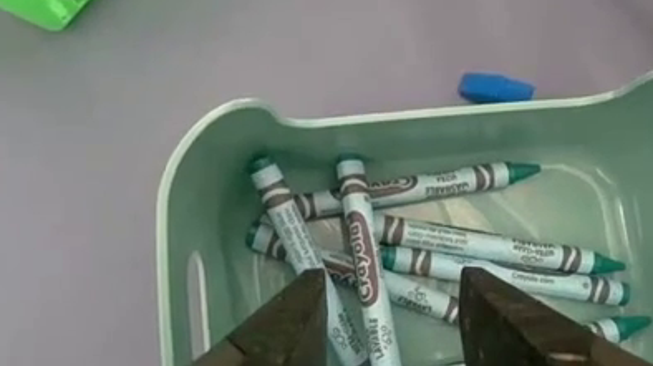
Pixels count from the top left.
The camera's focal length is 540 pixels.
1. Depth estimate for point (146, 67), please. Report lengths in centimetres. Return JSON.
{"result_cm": 19.2}
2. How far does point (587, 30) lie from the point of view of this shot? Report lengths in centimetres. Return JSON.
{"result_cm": 20.0}
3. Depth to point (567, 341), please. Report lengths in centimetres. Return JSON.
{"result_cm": 6.9}
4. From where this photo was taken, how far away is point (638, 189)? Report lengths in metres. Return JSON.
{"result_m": 0.159}
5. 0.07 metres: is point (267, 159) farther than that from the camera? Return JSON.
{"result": true}
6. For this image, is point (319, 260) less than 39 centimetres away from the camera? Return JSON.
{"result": true}
